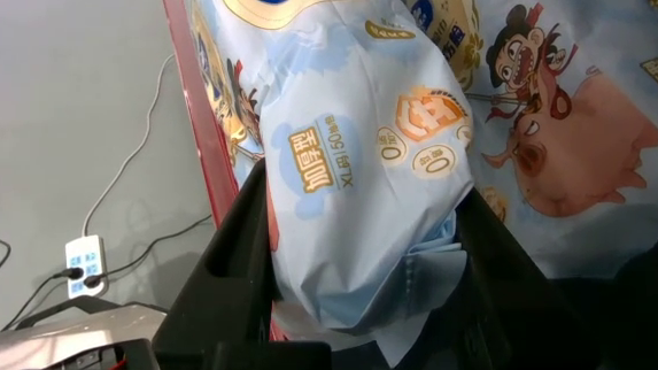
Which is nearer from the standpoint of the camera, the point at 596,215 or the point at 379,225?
the point at 379,225

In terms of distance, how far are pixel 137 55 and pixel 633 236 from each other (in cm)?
155.9

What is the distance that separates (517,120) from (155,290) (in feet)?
3.409

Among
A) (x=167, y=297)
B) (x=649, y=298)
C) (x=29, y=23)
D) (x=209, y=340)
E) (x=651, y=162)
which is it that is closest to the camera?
(x=209, y=340)

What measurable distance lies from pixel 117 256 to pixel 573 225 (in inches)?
44.49

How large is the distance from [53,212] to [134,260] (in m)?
0.319

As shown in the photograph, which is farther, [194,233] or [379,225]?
[194,233]

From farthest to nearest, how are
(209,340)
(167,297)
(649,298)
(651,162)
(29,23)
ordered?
(29,23), (167,297), (649,298), (651,162), (209,340)

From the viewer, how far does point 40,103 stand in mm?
1274

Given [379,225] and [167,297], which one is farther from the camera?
[167,297]

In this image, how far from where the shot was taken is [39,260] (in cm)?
103.0

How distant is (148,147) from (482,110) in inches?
47.52

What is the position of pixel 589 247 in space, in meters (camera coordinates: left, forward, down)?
(-0.112, 0.161, 0.027)

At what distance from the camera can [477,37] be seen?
0.174 m

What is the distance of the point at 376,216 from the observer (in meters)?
0.092

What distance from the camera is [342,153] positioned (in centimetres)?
9.2

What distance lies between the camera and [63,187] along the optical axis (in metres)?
1.131

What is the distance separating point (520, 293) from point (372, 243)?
0.034 m

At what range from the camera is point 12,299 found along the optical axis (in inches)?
38.58

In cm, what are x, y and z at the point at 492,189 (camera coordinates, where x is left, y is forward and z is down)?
(-7.9, 18.3, 0.2)

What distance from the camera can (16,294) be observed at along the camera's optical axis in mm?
985

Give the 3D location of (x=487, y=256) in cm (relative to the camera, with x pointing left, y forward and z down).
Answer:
(-3.8, 9.0, 1.7)

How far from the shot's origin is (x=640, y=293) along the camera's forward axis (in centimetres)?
18.9
